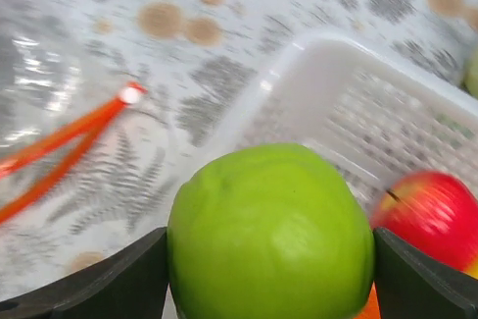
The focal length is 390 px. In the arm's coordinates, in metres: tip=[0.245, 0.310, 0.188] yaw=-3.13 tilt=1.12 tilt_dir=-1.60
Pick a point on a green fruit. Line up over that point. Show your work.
Green fruit: pixel (271, 238)
Where the gripper would land: (272, 238)
Error right in the image ≈ -0.003 m
Error up in the image ≈ -0.004 m
Image right, in the arm's axes = (cos(yaw), sin(yaw)) = (cos(-3.13), sin(-3.13)) = (-1.000, -0.012)
Image up, in the arm's axes = (-sin(yaw), cos(yaw)) = (0.012, -1.000)
Move = error right · image right + error up · image up = -0.003 · (-1.000, -0.012) + (-0.004) · (0.012, -1.000) = (0.003, 0.004) m
New position = tip + move = (0.245, 0.310) + (0.003, 0.004) = (0.248, 0.314) m
Length of the move = √(0.003² + 0.004²) = 0.005 m
Already lined up (within 0.02 m)? 0.005 < 0.02, so yes
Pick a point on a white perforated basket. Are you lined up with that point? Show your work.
White perforated basket: pixel (376, 115)
Where the gripper would land: (272, 238)
Error right in the image ≈ 0.085 m
Error up in the image ≈ 0.107 m
Image right, in the arm's axes = (cos(yaw), sin(yaw)) = (cos(-3.13), sin(-3.13)) = (-1.000, -0.012)
Image up, in the arm's axes = (-sin(yaw), cos(yaw)) = (0.012, -1.000)
Move = error right · image right + error up · image up = 0.085 · (-1.000, -0.012) + 0.107 · (0.012, -1.000) = (-0.084, -0.108) m
New position = tip + move = (0.245, 0.310) + (-0.084, -0.108) = (0.161, 0.202) m
Length of the move = √((-0.084)² + (-0.108)²) = 0.137 m
Lined up (within 0.02 m)? 0.137 ≥ 0.02, so no
